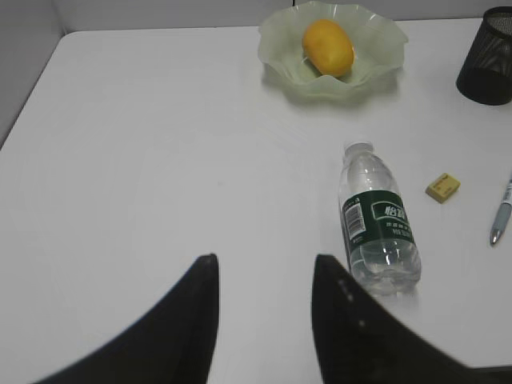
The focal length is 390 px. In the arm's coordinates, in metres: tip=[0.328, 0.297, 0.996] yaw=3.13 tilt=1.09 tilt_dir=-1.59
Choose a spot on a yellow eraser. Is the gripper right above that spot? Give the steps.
Yellow eraser: at (446, 184)
Where the gripper would land: below the picture
Error right in the picture ≈ 0.210 m
Error up in the picture ≈ 0.235 m
Picture right, in the arm's axes = (cos(yaw), sin(yaw)) = (cos(3.13), sin(3.13)) = (-1.000, 0.012)
Picture up, in the arm's axes = (-sin(yaw), cos(yaw)) = (-0.012, -1.000)
Move = error right × picture right + error up × picture up = 0.210 × (-1.000, 0.012) + 0.235 × (-0.012, -1.000) = (-0.213, -0.232) m
New position = tip + move = (0.328, 0.297) + (-0.213, -0.232) = (0.115, 0.065) m
Distance to move = √((-0.213)² + (-0.232)²) = 0.315 m
Lined up (within 0.02 m)? 0.315 ≥ 0.02, so no
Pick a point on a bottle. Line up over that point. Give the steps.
Bottle: at (382, 256)
Where the gripper would land: below the picture
Error right in the picture ≈ 0.109 m
Error up in the picture ≈ 0.123 m
Picture right, in the arm's axes = (cos(yaw), sin(yaw)) = (cos(3.13), sin(3.13)) = (-1.000, 0.012)
Picture up, in the arm's axes = (-sin(yaw), cos(yaw)) = (-0.012, -1.000)
Move = error right × picture right + error up × picture up = 0.109 × (-1.000, 0.012) + 0.123 × (-0.012, -1.000) = (-0.110, -0.122) m
New position = tip + move = (0.328, 0.297) + (-0.110, -0.122) = (0.218, 0.175) m
Distance to move = √((-0.110)² + (-0.122)²) = 0.164 m
Lined up to begin with (within 0.02 m)? 0.164 ≥ 0.02, so no
